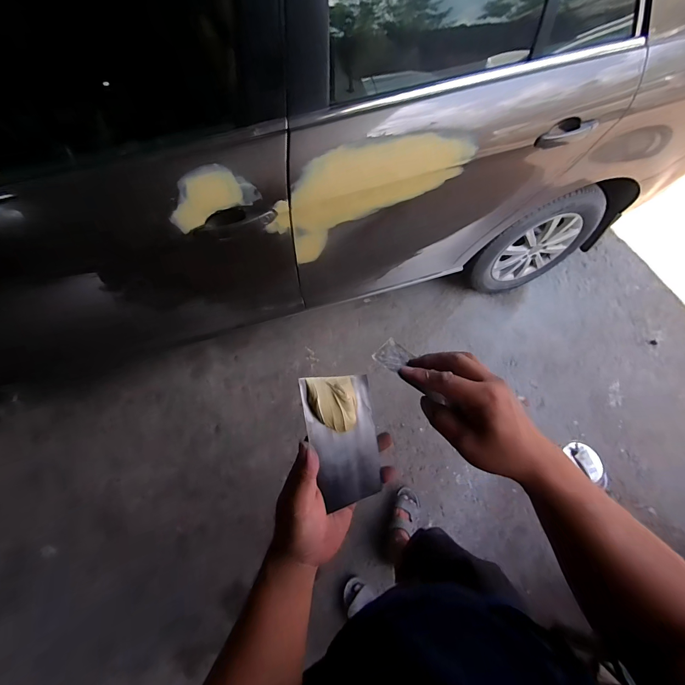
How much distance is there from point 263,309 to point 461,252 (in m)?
0.81

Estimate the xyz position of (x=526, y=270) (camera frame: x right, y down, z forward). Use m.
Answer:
(0.924, -0.359, 1.681)

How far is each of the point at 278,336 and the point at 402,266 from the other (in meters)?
0.69

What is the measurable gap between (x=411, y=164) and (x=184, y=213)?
0.57 meters

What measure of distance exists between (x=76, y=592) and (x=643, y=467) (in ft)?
7.16

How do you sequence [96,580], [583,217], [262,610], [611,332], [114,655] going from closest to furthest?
[262,610], [114,655], [96,580], [583,217], [611,332]

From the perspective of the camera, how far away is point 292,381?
4.975 feet

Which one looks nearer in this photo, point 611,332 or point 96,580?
point 96,580

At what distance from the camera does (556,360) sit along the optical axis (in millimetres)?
1583

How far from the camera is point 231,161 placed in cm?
74.9

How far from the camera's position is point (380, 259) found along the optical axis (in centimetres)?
125.0

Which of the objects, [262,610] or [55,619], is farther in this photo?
[55,619]

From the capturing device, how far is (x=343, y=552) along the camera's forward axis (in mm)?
1161

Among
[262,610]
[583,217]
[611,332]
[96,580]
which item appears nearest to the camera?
[262,610]

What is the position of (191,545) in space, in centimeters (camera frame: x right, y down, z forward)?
(-57.1, 77.1, 127.1)

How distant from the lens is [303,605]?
1.052ft

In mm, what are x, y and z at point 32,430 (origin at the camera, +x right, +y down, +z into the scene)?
(-1145, 325, 1238)

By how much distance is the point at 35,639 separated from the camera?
1.06 meters

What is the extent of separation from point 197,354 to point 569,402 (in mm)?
1688

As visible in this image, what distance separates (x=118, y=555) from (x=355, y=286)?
1.33m

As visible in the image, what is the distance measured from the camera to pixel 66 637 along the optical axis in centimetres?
108.6

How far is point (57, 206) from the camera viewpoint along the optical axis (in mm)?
911
